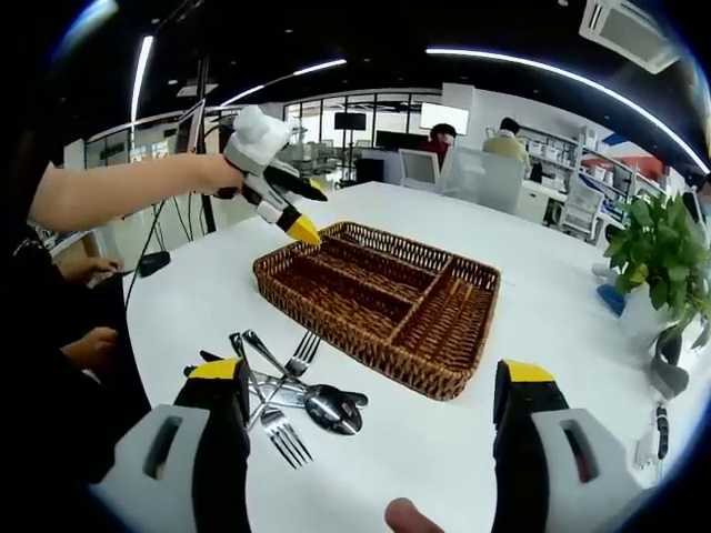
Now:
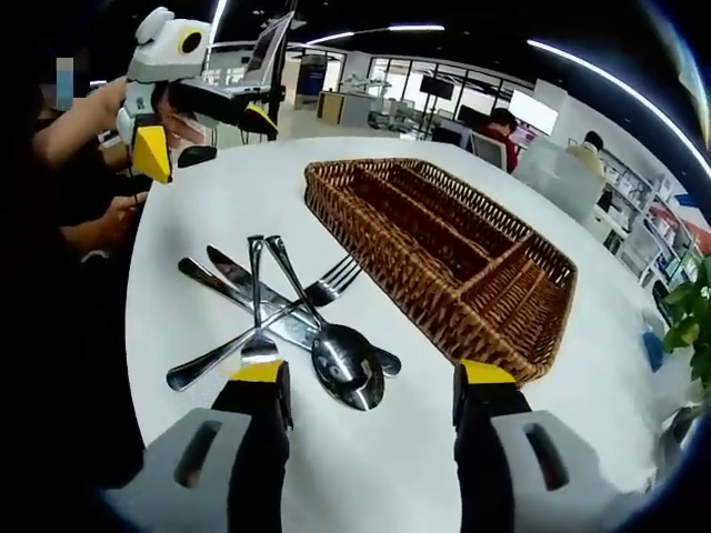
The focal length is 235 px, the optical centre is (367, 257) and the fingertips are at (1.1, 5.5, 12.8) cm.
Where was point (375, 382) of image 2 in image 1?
[355, 415]
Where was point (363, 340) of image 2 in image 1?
[336, 390]
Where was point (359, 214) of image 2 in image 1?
[305, 301]
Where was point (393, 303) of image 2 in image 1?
[350, 357]
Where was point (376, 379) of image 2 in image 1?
[355, 413]
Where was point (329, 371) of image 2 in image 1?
[322, 418]
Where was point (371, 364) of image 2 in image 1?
[349, 405]
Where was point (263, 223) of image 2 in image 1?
[234, 321]
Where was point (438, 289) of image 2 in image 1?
[373, 341]
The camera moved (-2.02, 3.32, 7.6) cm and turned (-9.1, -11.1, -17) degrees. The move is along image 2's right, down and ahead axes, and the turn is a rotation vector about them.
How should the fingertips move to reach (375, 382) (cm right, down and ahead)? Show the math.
In image 1: (355, 415)
Lens distortion: too large to triangulate
Estimated depth ≈ 14.5 cm
Right of the camera ≈ 0.5 cm
Down from the camera ≈ 8.6 cm
Offset = (right, down, depth) - fingertips = (0.5, 8.6, 14.5) - (1.1, 5.5, 12.8) = (-0.6, 3.1, 1.7) cm
Between the fingers? no
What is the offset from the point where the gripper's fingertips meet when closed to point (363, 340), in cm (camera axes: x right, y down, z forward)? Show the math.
In image 1: (336, 390)
Lens distortion: too large to triangulate
Estimated depth ≈ 16.1 cm
Right of the camera ≈ -0.3 cm
Down from the camera ≈ 5.9 cm
Offset = (right, down, depth) - fingertips = (-0.3, 5.9, 16.1) - (1.1, 5.5, 12.8) = (-1.4, 0.4, 3.3) cm
Between the fingers? no
